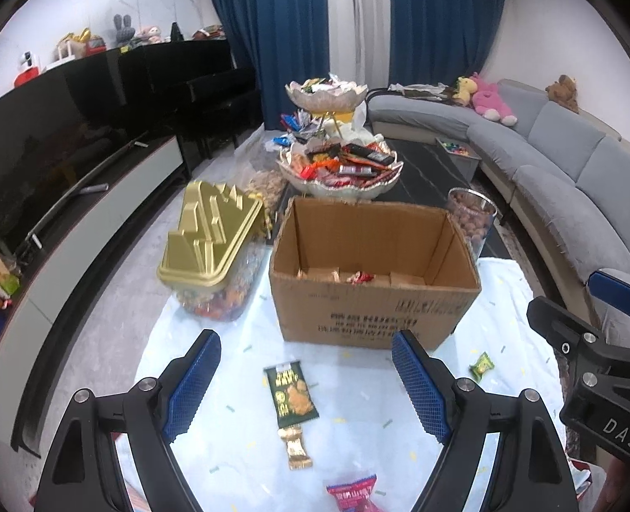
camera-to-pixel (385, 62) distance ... 1.9 m.
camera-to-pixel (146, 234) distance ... 1.2 m.
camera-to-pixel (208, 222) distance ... 0.3 m.
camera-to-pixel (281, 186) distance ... 0.7 m.
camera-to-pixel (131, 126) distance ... 1.3 m.
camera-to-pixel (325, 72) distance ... 1.9 m.
